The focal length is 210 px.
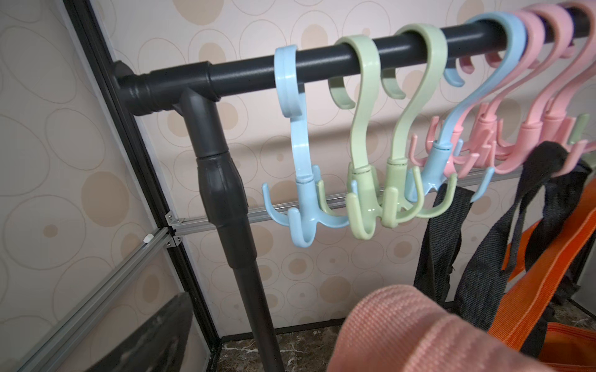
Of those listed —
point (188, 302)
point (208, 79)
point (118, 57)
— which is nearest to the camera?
point (188, 302)

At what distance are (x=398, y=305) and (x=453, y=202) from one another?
132mm

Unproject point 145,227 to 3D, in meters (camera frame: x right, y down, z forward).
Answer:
(-0.365, 0.095, 0.505)

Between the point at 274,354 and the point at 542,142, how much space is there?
28.8 centimetres

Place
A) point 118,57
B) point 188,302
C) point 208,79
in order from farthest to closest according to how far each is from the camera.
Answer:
point 118,57, point 208,79, point 188,302

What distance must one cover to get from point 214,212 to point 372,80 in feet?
0.438

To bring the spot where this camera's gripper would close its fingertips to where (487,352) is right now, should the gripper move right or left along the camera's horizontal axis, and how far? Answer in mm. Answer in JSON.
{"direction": "right", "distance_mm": 57}

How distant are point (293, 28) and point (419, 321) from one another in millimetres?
504

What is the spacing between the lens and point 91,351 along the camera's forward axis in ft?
1.136

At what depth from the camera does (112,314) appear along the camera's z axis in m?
0.392

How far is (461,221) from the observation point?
17.6 cm

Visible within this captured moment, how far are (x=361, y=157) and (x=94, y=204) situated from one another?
1.597 feet

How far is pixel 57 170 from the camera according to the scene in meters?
0.334

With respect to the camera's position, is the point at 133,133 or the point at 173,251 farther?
the point at 173,251

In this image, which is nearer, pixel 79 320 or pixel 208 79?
pixel 208 79

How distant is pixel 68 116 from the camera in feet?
1.186

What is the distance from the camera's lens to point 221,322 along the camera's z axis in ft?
2.339

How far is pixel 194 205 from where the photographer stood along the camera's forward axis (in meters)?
0.561

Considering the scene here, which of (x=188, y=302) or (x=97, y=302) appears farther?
(x=97, y=302)

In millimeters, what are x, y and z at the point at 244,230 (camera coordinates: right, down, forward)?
(-40, 33, 164)

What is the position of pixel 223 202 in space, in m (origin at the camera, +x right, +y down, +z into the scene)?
(-0.051, 0.011, 0.147)

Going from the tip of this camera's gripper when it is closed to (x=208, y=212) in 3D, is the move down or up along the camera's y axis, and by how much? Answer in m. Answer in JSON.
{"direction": "up", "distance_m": 0.032}

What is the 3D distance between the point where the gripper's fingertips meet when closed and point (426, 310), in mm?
53

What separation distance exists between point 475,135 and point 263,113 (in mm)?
403

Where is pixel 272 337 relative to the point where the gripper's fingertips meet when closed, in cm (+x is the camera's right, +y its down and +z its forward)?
(-2.2, 8.6, 10.5)

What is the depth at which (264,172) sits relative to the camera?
53.9 cm

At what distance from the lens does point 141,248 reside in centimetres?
47.0
